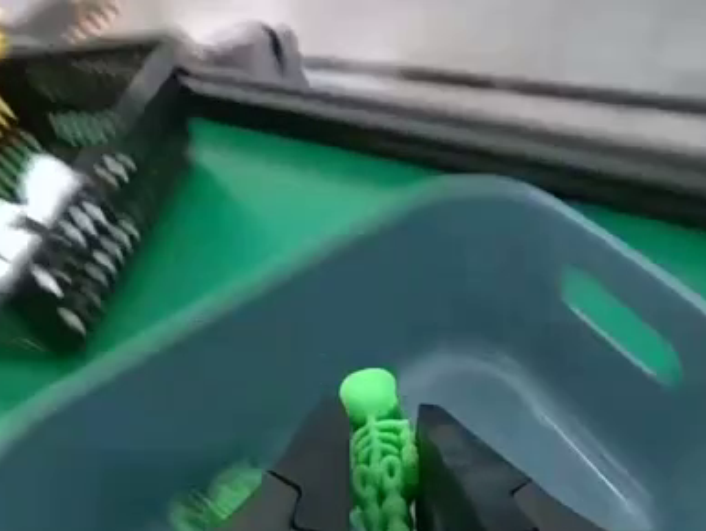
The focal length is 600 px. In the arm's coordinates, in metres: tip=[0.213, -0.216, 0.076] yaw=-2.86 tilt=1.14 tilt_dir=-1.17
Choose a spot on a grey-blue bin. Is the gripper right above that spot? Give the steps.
Grey-blue bin: at (686, 392)
Going straight down, the gripper lands at: (382, 429)
Error right in the picture ≈ 0.060 m
Error up in the picture ≈ 0.010 m
Picture right, in the arm's axes = (cos(yaw), sin(yaw)) = (cos(-2.86), sin(-2.86)) = (-0.961, -0.278)
Picture up, in the arm's axes = (-sin(yaw), cos(yaw)) = (0.278, -0.961)
Move = error right * picture right + error up * picture up = 0.060 * (-0.961, -0.278) + 0.010 * (0.278, -0.961) = (-0.055, -0.026) m
Goal = tip + move = (0.213, -0.216) + (-0.055, -0.026) = (0.158, -0.242) m
Length of the move = sqrt((-0.055)^2 + (-0.026)^2) = 0.061 m
Lined up (within 0.02 m)? 0.061 >= 0.02, so no
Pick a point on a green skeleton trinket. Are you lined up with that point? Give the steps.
Green skeleton trinket: at (375, 460)
Going straight down, the gripper lands at: (382, 429)
Error right in the picture ≈ 0.001 m
Error up in the picture ≈ -0.014 m
Picture right, in the arm's axes = (cos(yaw), sin(yaw)) = (cos(-2.86), sin(-2.86)) = (-0.961, -0.278)
Picture up, in the arm's axes = (-sin(yaw), cos(yaw)) = (0.278, -0.961)
Move = error right * picture right + error up * picture up = 0.001 * (-0.961, -0.278) + (-0.014) * (0.278, -0.961) = (-0.005, 0.013) m
Goal = tip + move = (0.213, -0.216) + (-0.005, 0.013) = (0.208, -0.203) m
Length of the move = sqrt((-0.005)^2 + 0.013^2) = 0.014 m
Lined up (within 0.02 m)? 0.014 < 0.02, so yes
